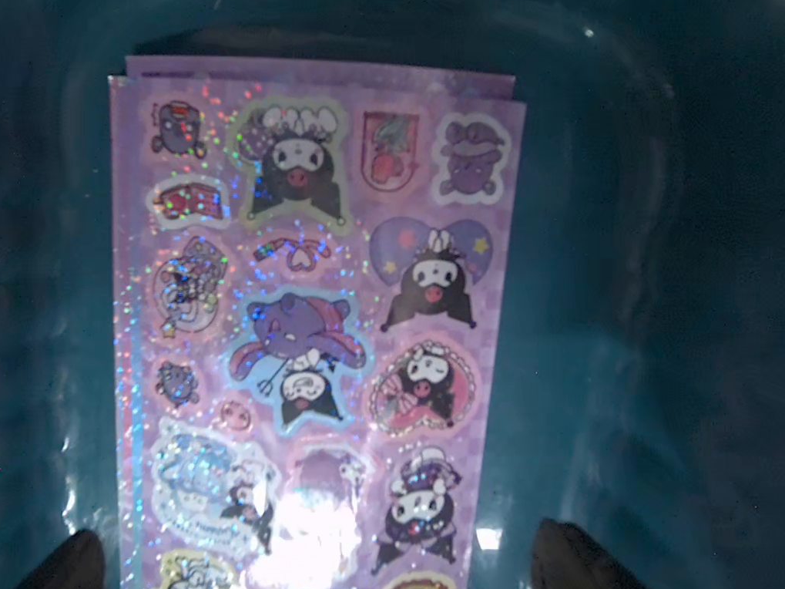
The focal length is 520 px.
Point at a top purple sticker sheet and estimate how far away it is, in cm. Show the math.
Location: (313, 237)
Edges: (117, 399), (488, 399)
Span in the image = 488 - 117 = 371 px
Actual span ~ 9.0 cm
Distance from the camera = focal length * actual span / span in the image = 520 * 9.0 / 371 = 12.6 cm
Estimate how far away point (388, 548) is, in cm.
12.9
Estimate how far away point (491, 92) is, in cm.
11.2
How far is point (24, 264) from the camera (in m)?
0.111
